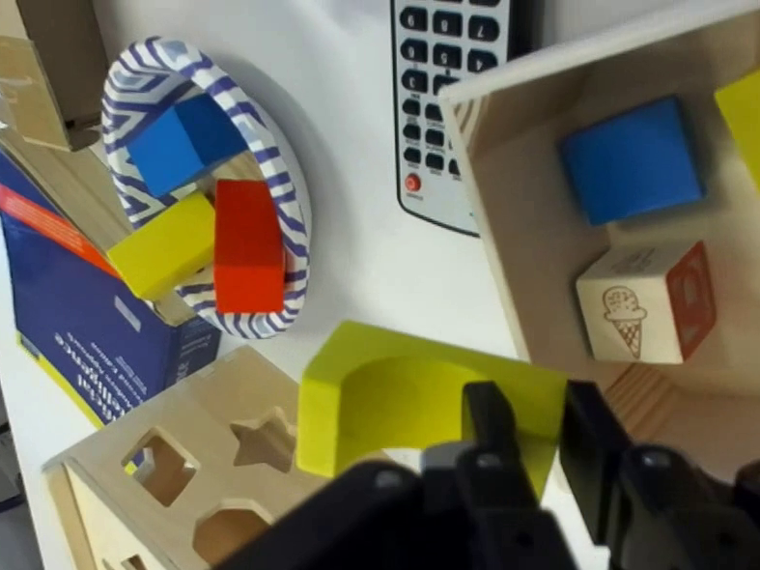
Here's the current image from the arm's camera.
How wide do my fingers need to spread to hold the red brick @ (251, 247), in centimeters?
Side to side, the width of the red brick @ (251, 247) is about 3.0 cm.
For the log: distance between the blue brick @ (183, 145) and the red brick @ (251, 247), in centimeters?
distance from the blue brick @ (183, 145) to the red brick @ (251, 247) is roughly 6.2 cm
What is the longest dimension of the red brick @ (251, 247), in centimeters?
The longest visible dimension of the red brick @ (251, 247) is 6.5 cm.
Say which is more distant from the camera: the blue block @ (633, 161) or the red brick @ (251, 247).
Given the blue block @ (633, 161) and the red brick @ (251, 247), the farther one from the lens is the red brick.
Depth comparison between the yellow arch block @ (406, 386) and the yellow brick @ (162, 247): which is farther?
Between the yellow arch block @ (406, 386) and the yellow brick @ (162, 247), the more distant from the lens is the yellow brick.
